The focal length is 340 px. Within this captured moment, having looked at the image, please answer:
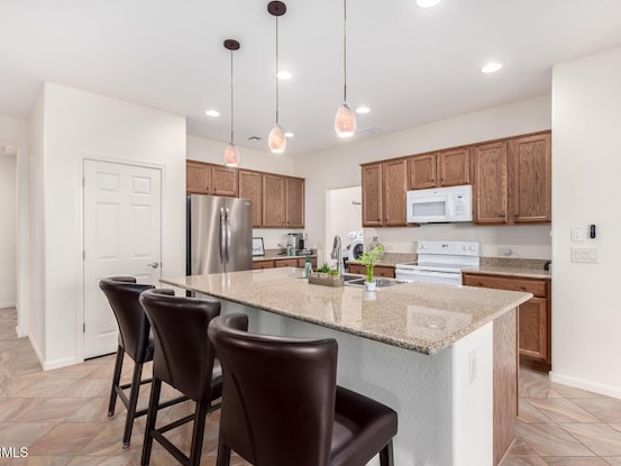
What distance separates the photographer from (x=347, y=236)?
7.84 m

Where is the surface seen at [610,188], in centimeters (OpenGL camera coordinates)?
(238, 36, -270)

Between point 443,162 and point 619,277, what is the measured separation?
2084 mm

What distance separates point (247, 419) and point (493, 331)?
4.30ft

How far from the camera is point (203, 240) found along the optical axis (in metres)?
4.32

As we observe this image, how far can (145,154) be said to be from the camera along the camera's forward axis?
387cm

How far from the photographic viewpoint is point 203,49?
8.78 ft

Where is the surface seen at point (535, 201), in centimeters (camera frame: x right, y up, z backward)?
(231, 32, -349)

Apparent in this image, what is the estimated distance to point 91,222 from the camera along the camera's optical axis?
3.52m

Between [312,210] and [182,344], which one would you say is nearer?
[182,344]

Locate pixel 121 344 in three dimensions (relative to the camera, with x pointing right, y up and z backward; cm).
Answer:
(-129, -76, -230)

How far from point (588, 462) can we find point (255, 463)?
6.69 ft

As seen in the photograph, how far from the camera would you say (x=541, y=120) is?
3685 millimetres

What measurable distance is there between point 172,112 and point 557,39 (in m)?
3.85

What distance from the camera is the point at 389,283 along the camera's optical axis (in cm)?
251

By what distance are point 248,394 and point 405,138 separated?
4505mm

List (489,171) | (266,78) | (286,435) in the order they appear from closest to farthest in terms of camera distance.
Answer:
(286,435) → (266,78) → (489,171)

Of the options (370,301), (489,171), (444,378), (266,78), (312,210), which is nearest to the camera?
(444,378)

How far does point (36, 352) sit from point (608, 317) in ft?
18.0

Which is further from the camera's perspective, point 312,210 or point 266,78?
point 312,210

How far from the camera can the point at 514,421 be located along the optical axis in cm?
213

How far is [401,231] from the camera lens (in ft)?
16.0

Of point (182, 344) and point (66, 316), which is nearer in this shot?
point (182, 344)
